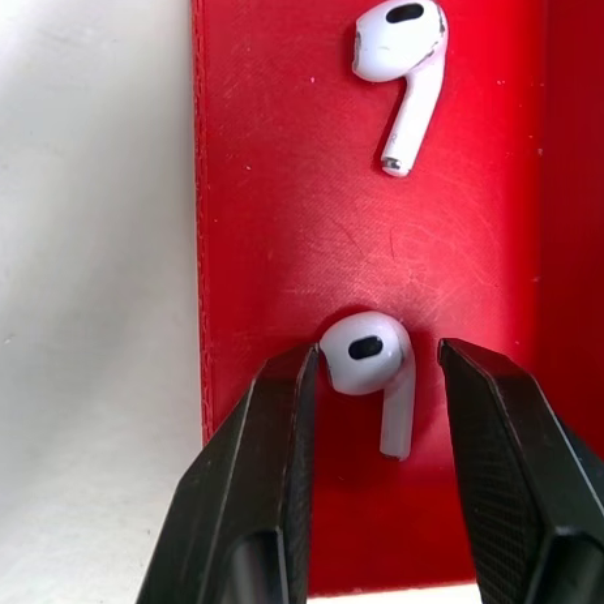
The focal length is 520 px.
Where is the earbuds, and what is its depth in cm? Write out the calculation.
Position in the image: (359, 354)
Endpoints: (356, 315), (402, 459)
Apparent size = sqrt((402 - 356)**2 + (459 - 315)**2) = 151 px
Physical size ~ 3.3 cm
Distance from the camera = focal length * physical size / apparent size = 520 * 3.3 / 151 = 11.4 cm
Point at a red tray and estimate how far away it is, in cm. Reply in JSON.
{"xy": [512, 187], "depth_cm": 11.8}
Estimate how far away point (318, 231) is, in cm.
11.0
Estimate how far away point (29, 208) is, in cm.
10.5
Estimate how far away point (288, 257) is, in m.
0.109
